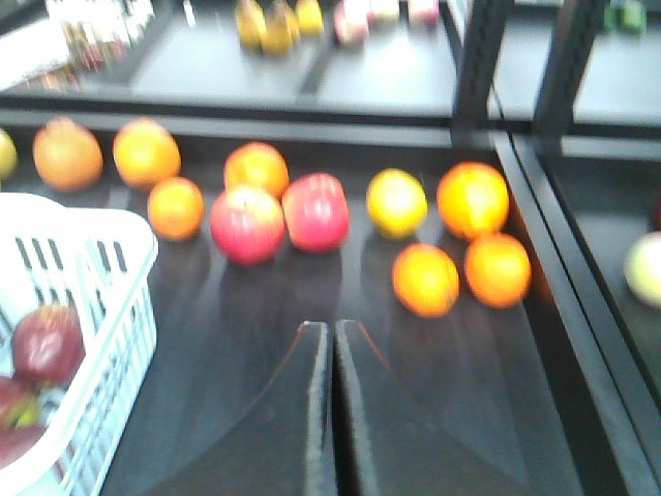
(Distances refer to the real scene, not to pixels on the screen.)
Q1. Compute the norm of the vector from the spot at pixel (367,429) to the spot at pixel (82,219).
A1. 48.3 cm

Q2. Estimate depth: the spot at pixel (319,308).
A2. 60.7 cm

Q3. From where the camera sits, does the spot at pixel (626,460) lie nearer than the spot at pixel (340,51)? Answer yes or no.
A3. yes

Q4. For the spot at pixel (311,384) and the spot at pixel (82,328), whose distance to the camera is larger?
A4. the spot at pixel (82,328)

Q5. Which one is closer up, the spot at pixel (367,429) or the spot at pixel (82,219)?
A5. the spot at pixel (367,429)

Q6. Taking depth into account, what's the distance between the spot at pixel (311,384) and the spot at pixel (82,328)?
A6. 48.0 cm

